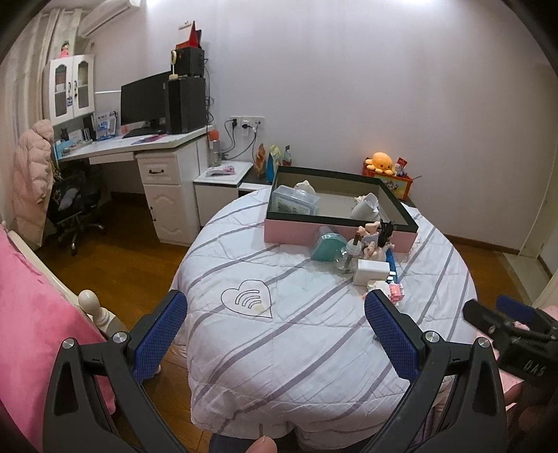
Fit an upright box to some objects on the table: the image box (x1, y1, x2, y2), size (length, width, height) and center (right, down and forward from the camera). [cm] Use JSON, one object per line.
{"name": "white small box", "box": [353, 259, 390, 286], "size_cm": [5.0, 2.0, 3.5], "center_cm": [13.5, 7.0, 29.2]}

